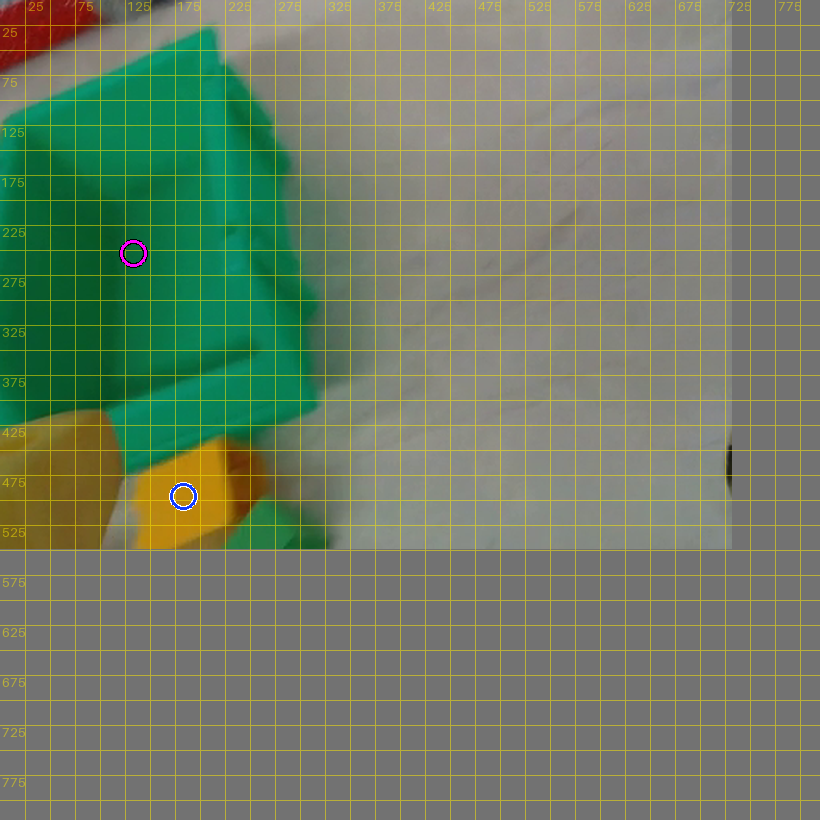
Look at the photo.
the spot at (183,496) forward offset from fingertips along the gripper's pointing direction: 0.094 metres
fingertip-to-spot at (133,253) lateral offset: 0.156 metres left
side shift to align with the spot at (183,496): 0.088 metres left
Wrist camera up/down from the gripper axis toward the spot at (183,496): down
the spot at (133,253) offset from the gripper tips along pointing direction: 0.229 metres
